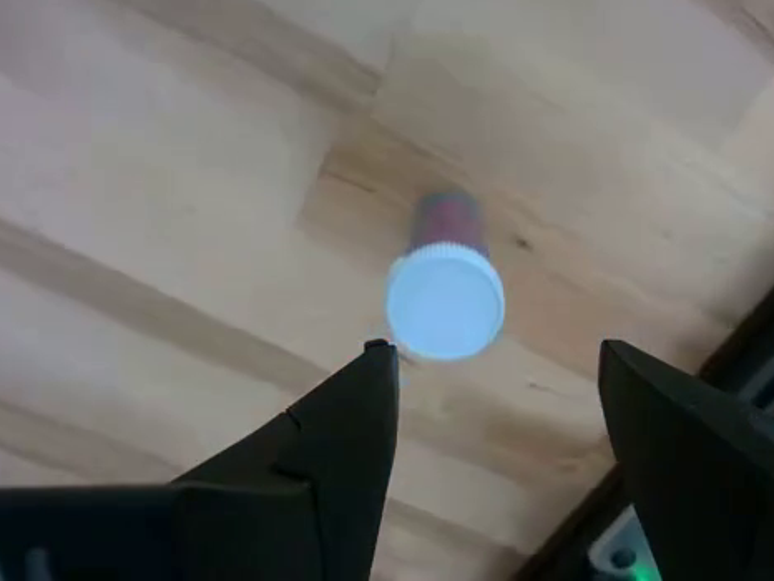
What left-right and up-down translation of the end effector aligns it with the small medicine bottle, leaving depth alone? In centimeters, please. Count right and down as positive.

-1.4, -1.1

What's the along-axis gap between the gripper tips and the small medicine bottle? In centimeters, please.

1.8

